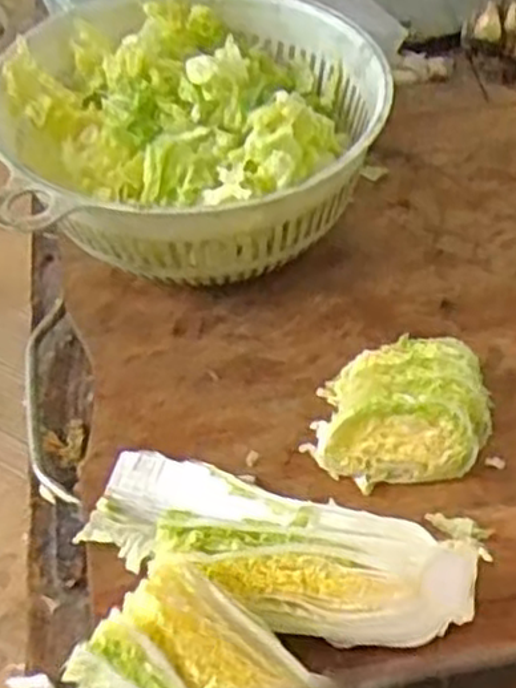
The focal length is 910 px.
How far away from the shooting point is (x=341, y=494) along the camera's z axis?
41.4cm

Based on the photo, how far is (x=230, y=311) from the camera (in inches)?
19.66

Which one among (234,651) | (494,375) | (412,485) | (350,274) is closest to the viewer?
(234,651)

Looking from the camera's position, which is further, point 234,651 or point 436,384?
point 436,384

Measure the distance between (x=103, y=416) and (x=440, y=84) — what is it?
14.33 inches

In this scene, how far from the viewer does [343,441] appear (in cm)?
40.7

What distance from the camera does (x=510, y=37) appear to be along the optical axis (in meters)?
0.652

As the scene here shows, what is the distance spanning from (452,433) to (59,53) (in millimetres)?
316

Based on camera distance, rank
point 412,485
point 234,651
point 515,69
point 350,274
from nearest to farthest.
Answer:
1. point 234,651
2. point 412,485
3. point 350,274
4. point 515,69

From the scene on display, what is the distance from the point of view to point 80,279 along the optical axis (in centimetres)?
52.5

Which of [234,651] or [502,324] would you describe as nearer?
[234,651]

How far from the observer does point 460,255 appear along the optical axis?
516 mm

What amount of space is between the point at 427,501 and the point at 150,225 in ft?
0.594

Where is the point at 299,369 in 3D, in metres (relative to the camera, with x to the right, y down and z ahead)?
(0.022, 0.014, 0.467)

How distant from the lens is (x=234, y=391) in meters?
0.460

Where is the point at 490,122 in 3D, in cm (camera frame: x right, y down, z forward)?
(15.6, -14.8, 60.6)

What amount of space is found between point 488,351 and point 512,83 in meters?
0.285

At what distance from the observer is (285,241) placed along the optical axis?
46.8 centimetres

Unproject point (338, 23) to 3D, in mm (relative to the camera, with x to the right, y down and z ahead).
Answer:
(46, -179, 522)

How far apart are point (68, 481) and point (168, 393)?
2.53 inches

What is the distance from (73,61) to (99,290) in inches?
5.22

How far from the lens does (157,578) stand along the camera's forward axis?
337 mm

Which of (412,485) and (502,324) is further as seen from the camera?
(502,324)
